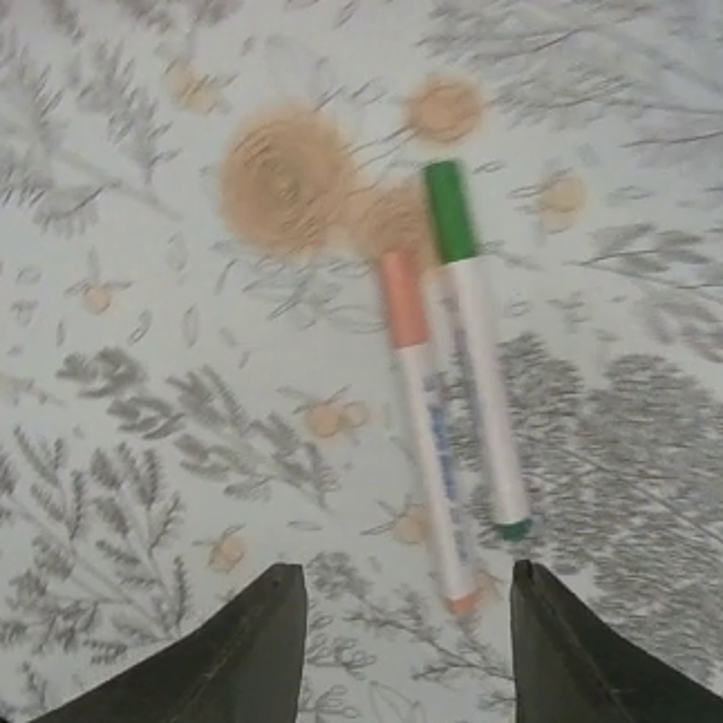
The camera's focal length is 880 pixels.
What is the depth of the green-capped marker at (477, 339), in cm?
28.1
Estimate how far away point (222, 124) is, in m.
0.284
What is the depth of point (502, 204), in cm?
27.7
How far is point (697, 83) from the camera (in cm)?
26.2
